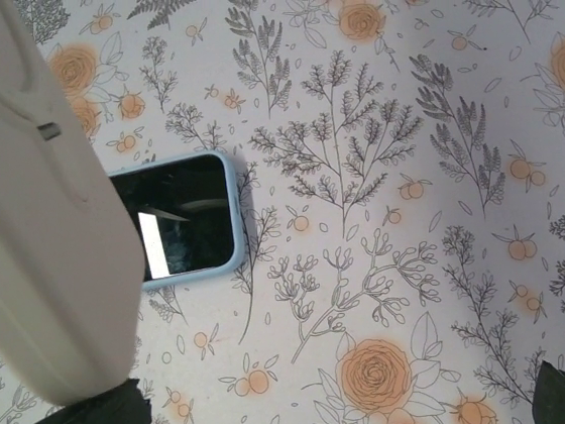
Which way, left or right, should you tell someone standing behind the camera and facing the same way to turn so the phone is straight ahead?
left
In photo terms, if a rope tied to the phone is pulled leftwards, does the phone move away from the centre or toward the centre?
away from the centre
